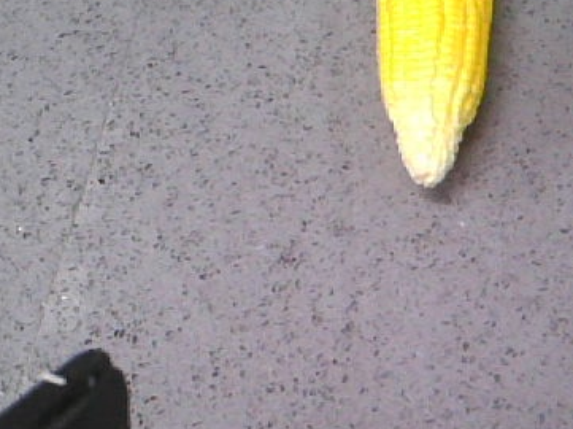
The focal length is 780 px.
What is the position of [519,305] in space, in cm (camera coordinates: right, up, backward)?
(8.3, -3.3, -27.4)

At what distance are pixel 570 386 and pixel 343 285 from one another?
8.6 cm

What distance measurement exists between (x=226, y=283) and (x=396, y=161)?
0.272 feet

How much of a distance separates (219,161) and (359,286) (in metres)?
0.080

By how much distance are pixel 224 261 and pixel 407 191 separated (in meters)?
0.075

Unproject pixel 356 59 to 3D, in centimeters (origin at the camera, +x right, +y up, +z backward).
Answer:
(3.1, 6.8, -34.0)

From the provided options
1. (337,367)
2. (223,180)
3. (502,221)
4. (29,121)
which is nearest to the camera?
(337,367)

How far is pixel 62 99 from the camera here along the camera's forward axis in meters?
0.343

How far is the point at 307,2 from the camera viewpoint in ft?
1.184

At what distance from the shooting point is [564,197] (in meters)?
0.294

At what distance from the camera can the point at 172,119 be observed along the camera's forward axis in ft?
1.090

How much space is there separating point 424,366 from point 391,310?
0.076 feet

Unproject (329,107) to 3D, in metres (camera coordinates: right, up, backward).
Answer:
(0.018, 0.045, -0.328)

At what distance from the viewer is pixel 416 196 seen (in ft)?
0.989

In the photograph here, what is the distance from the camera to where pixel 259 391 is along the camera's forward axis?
0.269 m

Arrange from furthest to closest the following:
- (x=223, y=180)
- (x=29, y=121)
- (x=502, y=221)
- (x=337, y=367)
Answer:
1. (x=29, y=121)
2. (x=223, y=180)
3. (x=502, y=221)
4. (x=337, y=367)

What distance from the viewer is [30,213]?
0.315 m

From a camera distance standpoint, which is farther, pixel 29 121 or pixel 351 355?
pixel 29 121

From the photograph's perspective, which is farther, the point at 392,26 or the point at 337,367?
the point at 392,26

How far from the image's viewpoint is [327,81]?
0.335 metres

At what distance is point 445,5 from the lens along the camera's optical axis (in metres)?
0.294

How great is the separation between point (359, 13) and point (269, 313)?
0.152m

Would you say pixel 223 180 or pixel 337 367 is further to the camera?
pixel 223 180
